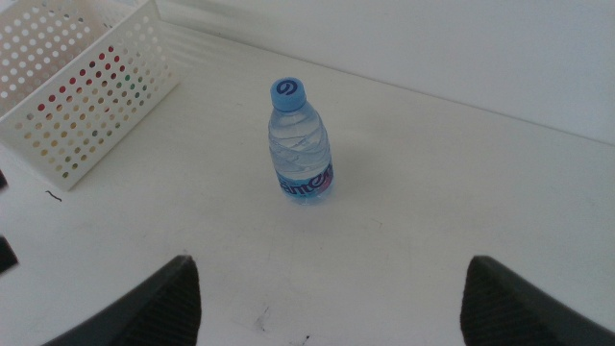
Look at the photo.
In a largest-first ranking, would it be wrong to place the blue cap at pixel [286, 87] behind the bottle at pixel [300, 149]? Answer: no
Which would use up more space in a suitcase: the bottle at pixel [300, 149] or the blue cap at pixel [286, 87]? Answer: the bottle
